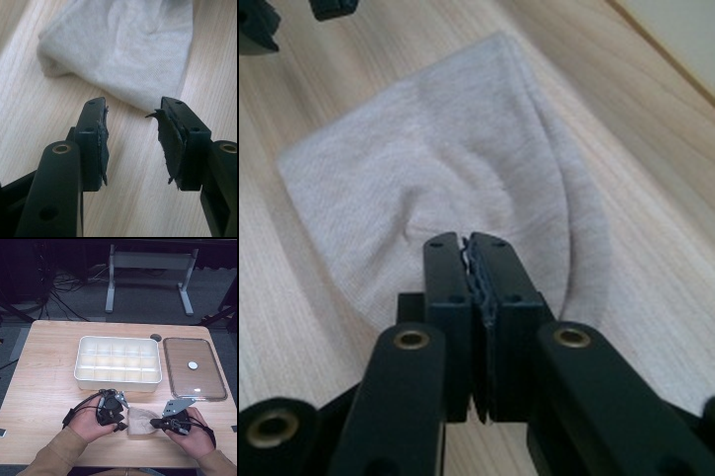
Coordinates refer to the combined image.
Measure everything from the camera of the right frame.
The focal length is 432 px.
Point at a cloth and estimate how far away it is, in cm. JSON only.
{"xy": [444, 157], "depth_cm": 12.7}
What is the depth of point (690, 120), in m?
0.162
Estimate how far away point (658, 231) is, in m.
0.145
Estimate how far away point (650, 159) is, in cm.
15.6
